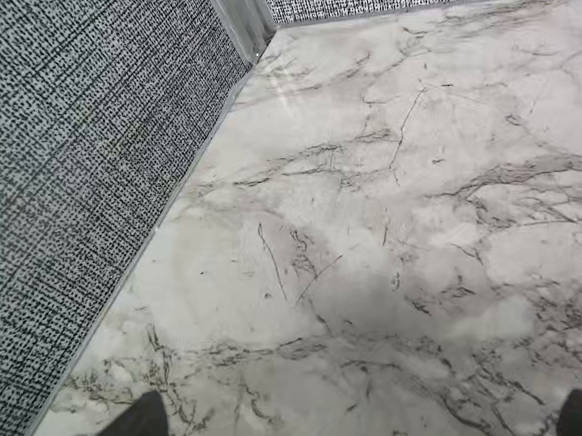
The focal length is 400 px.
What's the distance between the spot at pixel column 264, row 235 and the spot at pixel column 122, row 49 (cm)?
It comes to 22.5 cm.
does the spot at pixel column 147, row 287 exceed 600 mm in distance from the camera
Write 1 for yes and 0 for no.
0
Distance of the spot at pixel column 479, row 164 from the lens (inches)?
About 9.3 in from the camera.
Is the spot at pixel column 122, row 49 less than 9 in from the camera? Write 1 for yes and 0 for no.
0
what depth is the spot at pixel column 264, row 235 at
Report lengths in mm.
The camera is 279 mm from the spot at pixel column 264, row 235.
